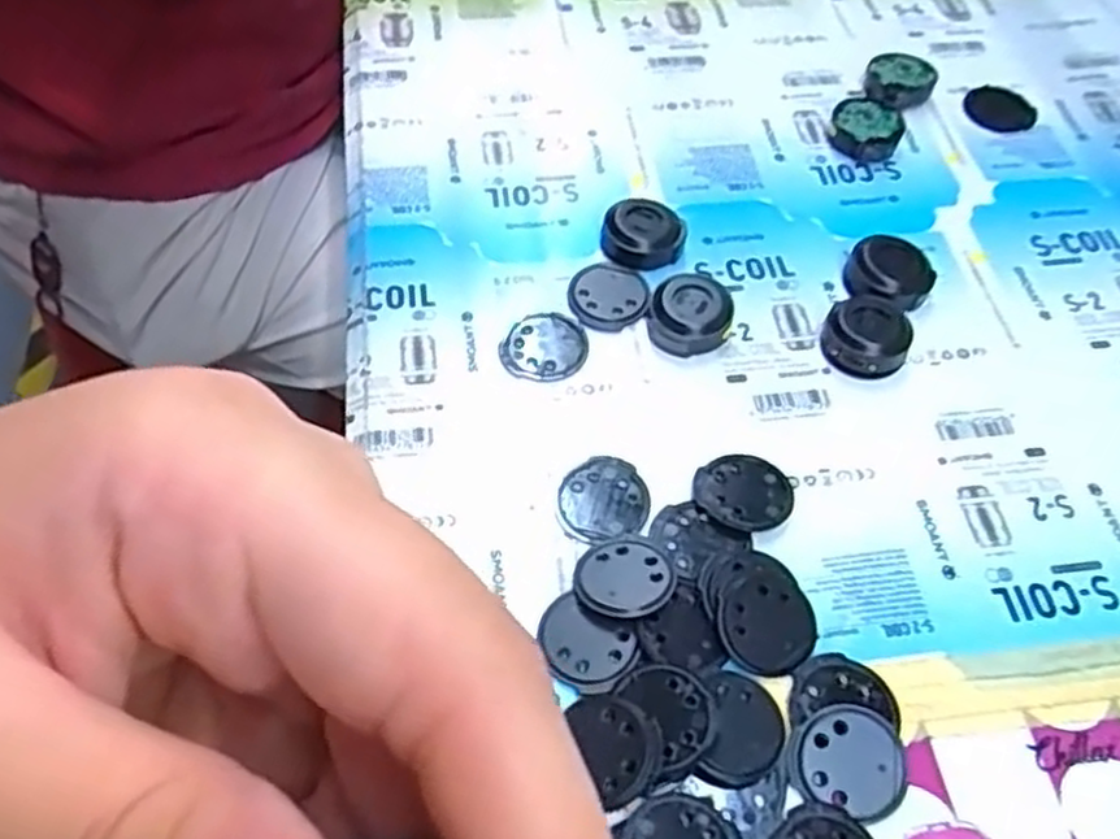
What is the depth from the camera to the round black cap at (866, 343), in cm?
33.0
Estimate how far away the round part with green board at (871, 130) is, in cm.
39.3
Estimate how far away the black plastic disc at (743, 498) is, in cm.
29.4
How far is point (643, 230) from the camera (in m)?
0.347
